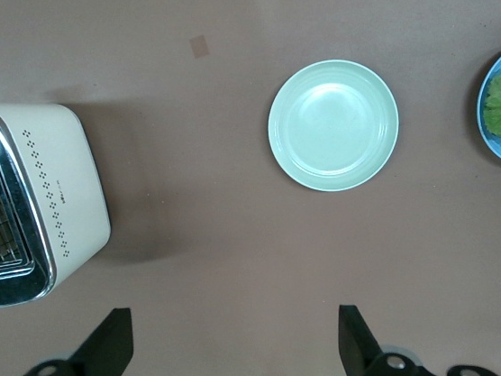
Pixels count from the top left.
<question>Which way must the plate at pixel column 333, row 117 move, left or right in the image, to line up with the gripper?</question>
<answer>left</answer>
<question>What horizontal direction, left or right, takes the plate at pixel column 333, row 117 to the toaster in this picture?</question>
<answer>left</answer>
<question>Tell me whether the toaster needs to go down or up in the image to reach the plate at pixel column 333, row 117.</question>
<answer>up</answer>
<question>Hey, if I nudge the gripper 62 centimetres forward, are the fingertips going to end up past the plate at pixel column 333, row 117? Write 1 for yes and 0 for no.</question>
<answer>1</answer>
